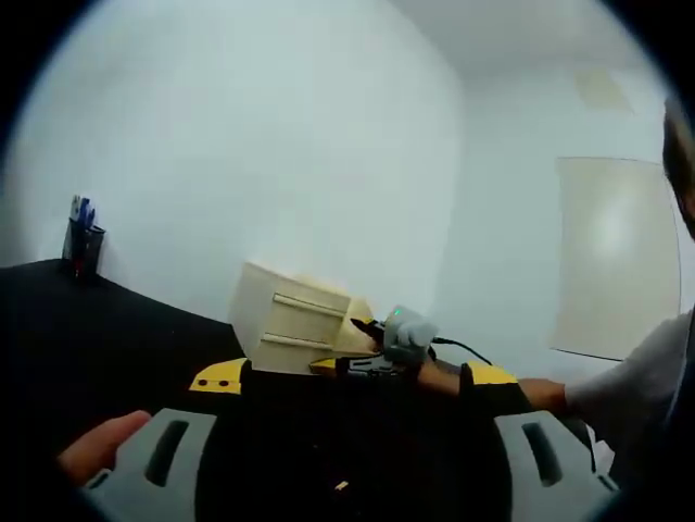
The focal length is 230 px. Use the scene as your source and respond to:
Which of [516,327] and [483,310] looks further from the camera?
[483,310]

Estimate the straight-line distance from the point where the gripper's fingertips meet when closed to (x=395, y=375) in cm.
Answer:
23.5

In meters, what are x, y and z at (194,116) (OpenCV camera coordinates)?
(-0.350, -0.321, 0.346)

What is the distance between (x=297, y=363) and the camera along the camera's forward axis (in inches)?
13.04

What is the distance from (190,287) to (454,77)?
5.633ft

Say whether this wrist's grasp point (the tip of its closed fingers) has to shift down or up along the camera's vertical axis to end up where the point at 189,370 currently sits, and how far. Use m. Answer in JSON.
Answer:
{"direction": "down", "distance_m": 0.079}

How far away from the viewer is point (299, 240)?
54.6 centimetres

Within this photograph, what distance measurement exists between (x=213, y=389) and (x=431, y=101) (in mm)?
1207

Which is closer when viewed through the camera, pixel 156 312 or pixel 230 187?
pixel 156 312

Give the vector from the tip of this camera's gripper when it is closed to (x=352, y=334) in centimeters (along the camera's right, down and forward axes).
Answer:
(0.4, 11.5, 37.8)

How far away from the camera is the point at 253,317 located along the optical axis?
1.087ft

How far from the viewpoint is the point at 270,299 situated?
299 millimetres

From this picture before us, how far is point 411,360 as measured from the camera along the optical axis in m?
0.30

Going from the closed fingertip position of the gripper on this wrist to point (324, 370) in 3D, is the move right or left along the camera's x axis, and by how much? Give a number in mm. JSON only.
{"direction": "left", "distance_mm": 41}

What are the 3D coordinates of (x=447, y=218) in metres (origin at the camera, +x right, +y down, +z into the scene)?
(0.426, -0.191, 0.947)

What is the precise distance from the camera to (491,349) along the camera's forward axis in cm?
66.3

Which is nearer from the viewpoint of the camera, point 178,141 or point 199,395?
point 199,395

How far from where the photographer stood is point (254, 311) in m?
0.33

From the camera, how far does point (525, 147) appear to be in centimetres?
72.0

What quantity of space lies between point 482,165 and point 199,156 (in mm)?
1099

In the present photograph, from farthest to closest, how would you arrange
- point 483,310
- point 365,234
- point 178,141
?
point 483,310 > point 365,234 > point 178,141

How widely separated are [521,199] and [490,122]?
1.704ft

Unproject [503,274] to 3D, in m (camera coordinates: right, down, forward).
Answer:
(0.559, 0.050, 0.715)

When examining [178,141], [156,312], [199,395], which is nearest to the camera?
[199,395]

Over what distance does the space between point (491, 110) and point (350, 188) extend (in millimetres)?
1029

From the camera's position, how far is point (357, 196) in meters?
0.64

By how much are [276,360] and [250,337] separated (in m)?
0.06
